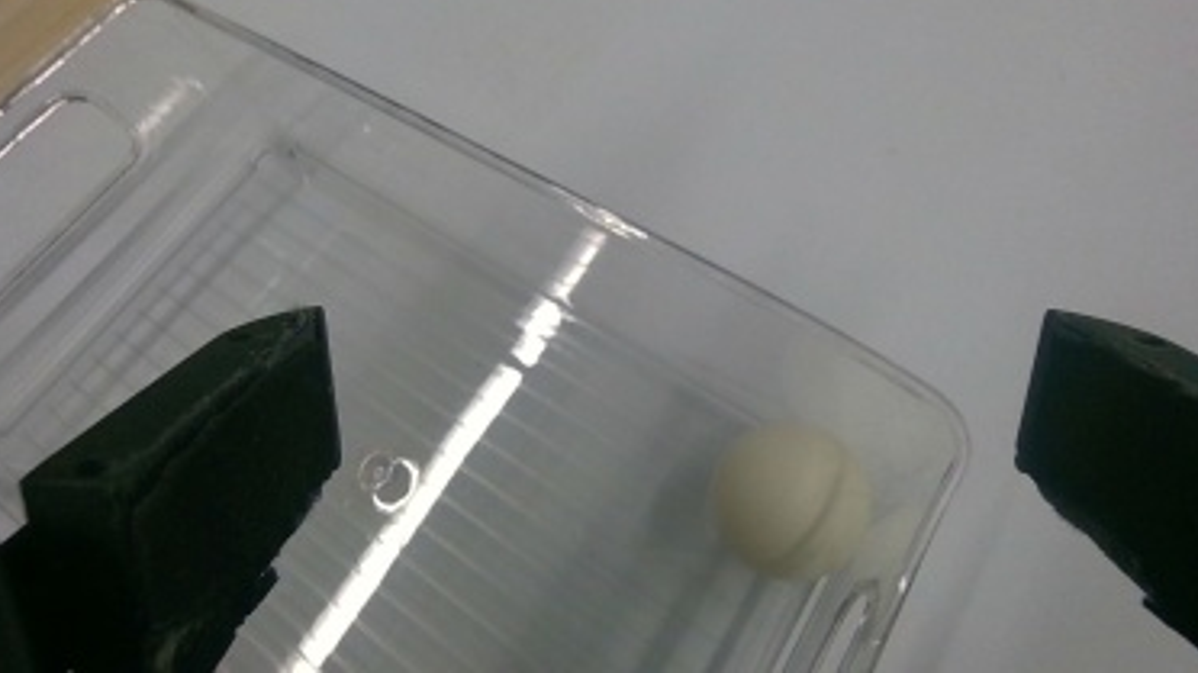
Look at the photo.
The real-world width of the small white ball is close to 1.4in.
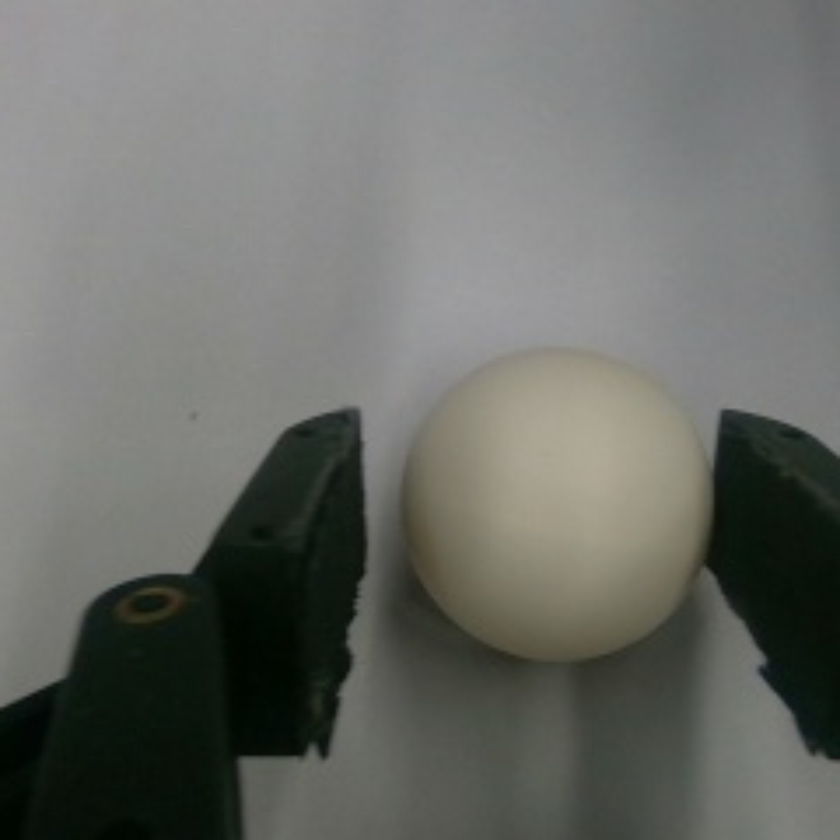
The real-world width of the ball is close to 1.3in.
